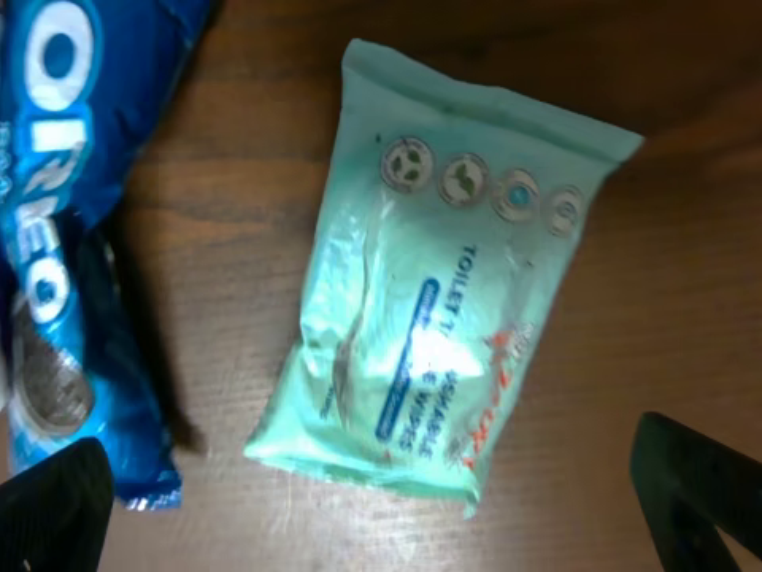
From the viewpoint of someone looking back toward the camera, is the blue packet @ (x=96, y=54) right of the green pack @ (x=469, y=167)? yes
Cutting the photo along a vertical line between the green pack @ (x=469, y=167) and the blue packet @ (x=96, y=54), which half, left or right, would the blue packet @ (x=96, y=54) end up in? left
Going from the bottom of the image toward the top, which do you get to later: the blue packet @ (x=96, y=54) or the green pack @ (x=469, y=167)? the blue packet
